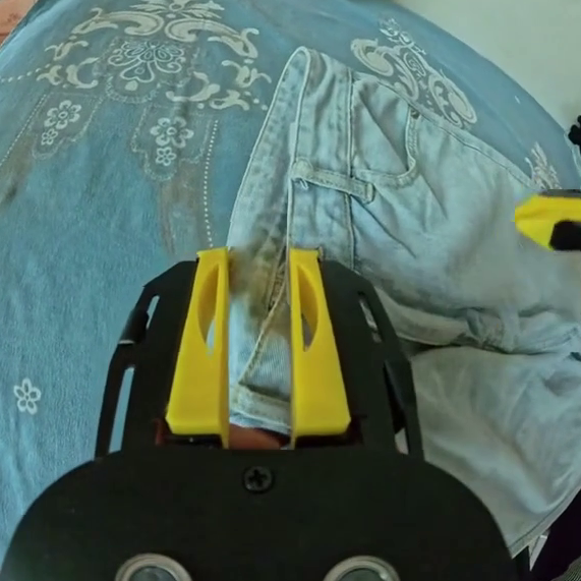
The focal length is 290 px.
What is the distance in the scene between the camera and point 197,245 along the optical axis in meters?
0.212

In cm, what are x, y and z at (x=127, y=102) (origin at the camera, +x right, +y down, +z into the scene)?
(-15.9, -18.6, 21.5)

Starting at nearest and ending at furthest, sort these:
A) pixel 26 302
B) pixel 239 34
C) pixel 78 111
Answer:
pixel 26 302 < pixel 78 111 < pixel 239 34

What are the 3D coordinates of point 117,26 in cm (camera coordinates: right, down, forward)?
(-21.8, -34.2, 22.5)

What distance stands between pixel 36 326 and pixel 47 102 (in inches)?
9.19

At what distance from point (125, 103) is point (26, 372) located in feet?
0.855

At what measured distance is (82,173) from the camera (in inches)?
7.49

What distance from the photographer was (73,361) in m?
0.164

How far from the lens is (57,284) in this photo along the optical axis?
170 millimetres

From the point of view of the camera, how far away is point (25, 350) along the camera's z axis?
0.151 meters

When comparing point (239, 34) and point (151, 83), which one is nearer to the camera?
point (151, 83)

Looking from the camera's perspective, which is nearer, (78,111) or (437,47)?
(78,111)

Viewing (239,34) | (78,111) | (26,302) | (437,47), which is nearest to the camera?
(26,302)

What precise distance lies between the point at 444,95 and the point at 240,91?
36.9cm

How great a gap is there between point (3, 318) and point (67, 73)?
273 millimetres

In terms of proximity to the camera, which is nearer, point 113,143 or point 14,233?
point 14,233

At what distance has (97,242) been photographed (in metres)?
0.186

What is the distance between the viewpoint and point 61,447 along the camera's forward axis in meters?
0.146

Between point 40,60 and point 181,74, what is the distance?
196mm

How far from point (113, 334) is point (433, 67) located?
2.113 ft

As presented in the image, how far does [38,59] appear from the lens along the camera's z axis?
182mm

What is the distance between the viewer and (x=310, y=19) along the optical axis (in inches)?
13.10

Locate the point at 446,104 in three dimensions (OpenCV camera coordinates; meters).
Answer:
(0.271, -0.300, 0.380)
